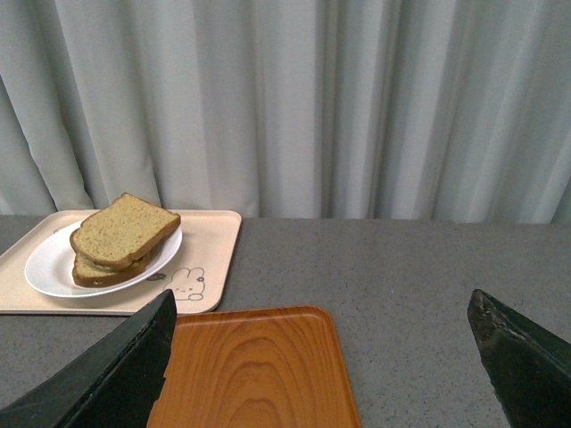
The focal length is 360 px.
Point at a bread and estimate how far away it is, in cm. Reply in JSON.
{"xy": [121, 232], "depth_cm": 52.3}
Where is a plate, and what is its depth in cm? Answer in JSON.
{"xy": [48, 267], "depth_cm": 55.5}
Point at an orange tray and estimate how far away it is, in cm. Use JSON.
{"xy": [260, 367], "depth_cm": 40.5}
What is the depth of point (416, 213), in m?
0.694
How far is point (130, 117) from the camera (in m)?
0.597
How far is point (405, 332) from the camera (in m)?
0.448
